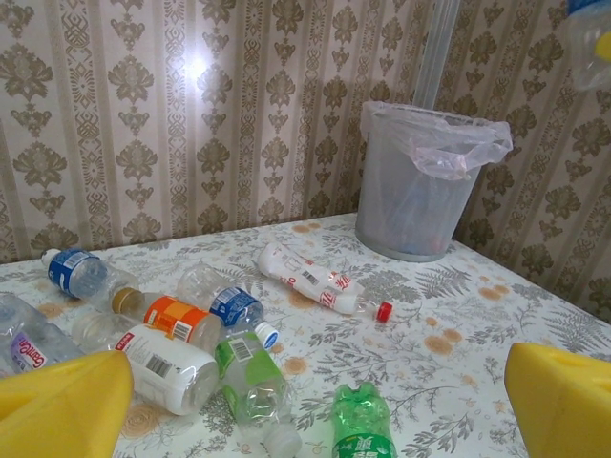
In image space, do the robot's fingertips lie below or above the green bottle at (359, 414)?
above
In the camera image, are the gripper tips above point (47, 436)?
yes
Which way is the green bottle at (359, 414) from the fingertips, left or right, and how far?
right 4.7 cm
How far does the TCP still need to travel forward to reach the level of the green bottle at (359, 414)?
around 17.9 cm
